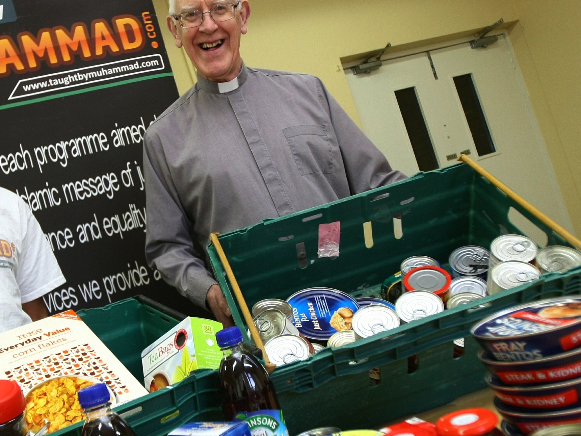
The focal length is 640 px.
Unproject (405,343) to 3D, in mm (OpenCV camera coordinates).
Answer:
(187, 208, 1092)

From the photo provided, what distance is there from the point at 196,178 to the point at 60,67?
1.00 metres

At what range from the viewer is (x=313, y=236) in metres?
1.60

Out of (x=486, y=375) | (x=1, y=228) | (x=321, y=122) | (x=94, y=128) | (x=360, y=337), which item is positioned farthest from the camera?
(x=94, y=128)

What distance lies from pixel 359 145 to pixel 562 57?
370cm

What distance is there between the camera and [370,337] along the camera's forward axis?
1.06 metres

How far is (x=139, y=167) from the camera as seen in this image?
8.93 ft

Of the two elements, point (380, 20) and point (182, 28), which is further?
point (380, 20)

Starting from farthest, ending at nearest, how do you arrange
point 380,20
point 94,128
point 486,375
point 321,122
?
1. point 380,20
2. point 94,128
3. point 321,122
4. point 486,375

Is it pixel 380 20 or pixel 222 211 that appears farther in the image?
pixel 380 20

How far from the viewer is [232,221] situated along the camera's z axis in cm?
200

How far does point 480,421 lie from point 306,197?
1.31 metres

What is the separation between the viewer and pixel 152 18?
9.09 feet

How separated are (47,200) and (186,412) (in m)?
1.85

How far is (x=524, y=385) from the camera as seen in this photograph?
0.85m

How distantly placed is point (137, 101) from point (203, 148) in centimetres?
81

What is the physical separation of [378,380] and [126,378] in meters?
0.45

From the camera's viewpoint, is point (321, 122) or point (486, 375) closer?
point (486, 375)

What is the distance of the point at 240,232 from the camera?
4.89 feet

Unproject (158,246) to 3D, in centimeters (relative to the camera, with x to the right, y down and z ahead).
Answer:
(-42, 9, 202)

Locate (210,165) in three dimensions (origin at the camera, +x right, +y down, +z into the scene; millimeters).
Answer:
(-254, -164, 2012)

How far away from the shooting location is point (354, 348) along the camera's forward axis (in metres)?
1.06

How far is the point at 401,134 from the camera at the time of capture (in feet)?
16.6
